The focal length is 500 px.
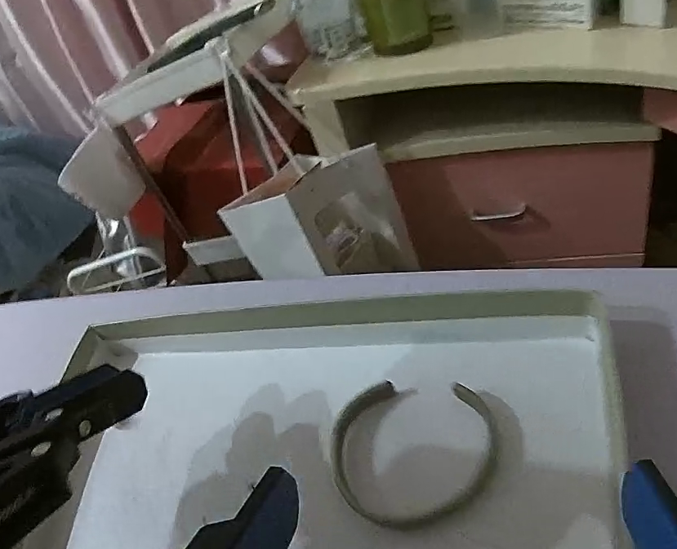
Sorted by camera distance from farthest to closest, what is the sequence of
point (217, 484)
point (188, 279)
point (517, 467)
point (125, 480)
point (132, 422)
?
point (188, 279), point (132, 422), point (125, 480), point (217, 484), point (517, 467)

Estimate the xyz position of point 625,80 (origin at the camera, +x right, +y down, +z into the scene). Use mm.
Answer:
(256, -195, 397)

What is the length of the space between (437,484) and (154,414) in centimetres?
16.5

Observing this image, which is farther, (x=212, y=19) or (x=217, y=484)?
(x=212, y=19)

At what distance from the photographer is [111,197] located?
1.958 feet

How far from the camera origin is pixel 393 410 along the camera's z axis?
0.679ft

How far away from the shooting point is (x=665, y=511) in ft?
0.245

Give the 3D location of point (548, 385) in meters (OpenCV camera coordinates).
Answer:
(0.084, 0.044, 0.187)

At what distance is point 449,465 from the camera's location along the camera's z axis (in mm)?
181

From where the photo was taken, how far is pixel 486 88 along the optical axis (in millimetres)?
566

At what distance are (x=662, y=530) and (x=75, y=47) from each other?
3.790 feet

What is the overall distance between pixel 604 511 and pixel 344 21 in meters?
0.539

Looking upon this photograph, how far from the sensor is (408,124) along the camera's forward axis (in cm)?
57.0

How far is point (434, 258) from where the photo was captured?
2.209 ft

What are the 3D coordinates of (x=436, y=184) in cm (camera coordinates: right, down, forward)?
(11.4, -10.9, 59.1)

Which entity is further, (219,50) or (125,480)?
(219,50)

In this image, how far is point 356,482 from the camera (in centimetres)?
19.0

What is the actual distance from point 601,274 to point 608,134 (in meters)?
0.345

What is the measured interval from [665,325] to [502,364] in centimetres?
7.7

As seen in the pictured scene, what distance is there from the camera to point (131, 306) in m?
0.345

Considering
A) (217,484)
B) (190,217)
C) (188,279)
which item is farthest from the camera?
(188,279)

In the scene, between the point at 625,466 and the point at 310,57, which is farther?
the point at 310,57

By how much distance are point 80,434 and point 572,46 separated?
522 millimetres
